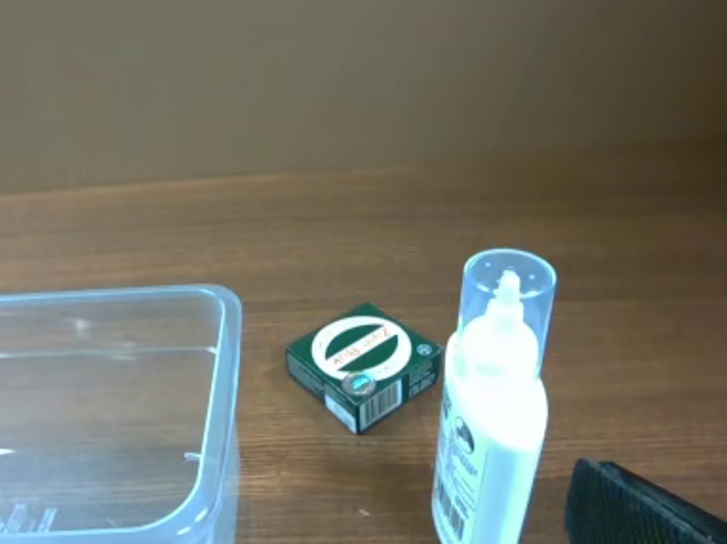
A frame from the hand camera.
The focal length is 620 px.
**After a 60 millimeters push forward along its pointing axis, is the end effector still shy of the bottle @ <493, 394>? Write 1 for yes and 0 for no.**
1

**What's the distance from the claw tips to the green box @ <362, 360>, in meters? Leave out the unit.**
0.250

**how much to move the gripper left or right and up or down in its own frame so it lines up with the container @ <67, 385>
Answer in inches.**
left 5.4 / down 6.2

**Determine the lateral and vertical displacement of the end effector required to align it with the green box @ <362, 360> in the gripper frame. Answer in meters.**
right 0.040 / down 0.120

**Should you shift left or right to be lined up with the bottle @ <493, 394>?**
right

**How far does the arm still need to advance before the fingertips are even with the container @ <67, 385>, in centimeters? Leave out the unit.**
24.3

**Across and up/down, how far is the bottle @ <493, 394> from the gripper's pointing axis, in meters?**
right 0.071 / down 0.059

